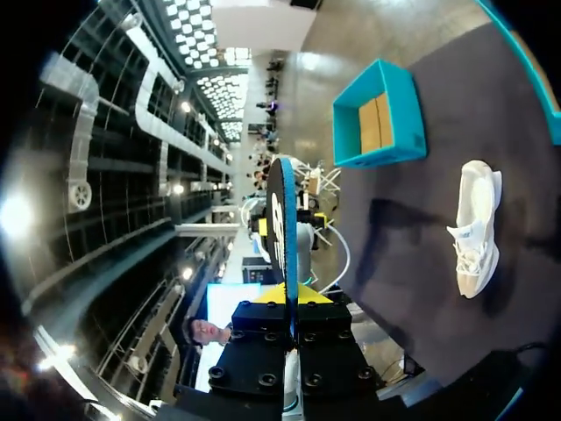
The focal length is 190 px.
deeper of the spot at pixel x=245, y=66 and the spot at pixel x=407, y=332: the spot at pixel x=245, y=66
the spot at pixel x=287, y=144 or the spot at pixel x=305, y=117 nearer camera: the spot at pixel x=305, y=117
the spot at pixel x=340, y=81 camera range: 7.6 ft
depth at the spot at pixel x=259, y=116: 23.9 ft
